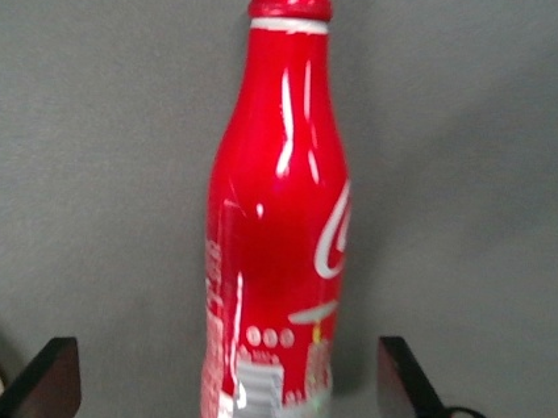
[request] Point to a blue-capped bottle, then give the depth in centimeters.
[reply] I can't tell, because I don't see any blue-capped bottle.
[request] Is distance camera to the bottle smaller than 9 centimeters?
[reply] No.
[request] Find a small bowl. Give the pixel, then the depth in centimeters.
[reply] I don't see a small bowl.
